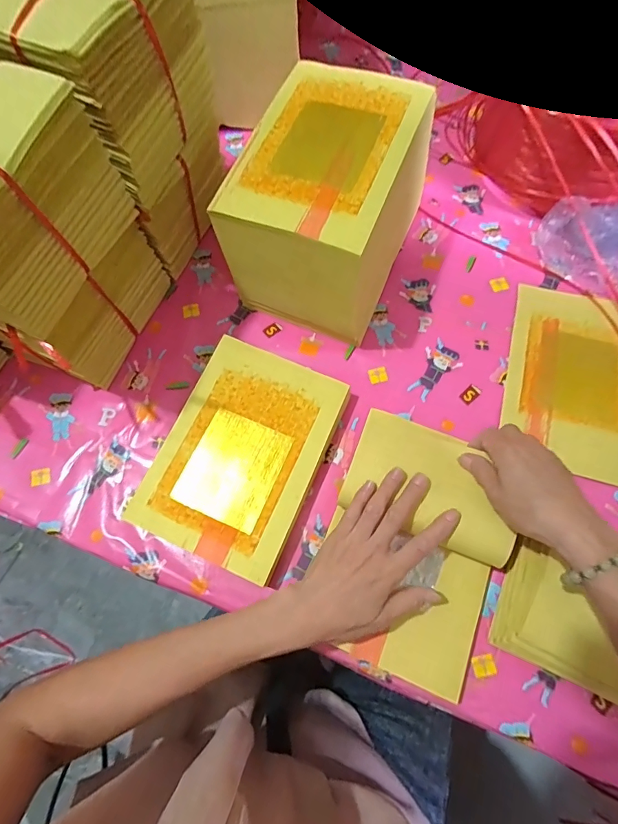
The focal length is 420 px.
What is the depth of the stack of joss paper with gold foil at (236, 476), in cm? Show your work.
Endpoints: (284, 359), (192, 553)
Actual size ≈ 23.6 cm
Size in pixels = √((284 − 192)² + (553 − 359)²) = 215 px
Distance from the camera = focal length × actual size / size in pixels = 420 × 23.6 / 215 = 46.1 cm
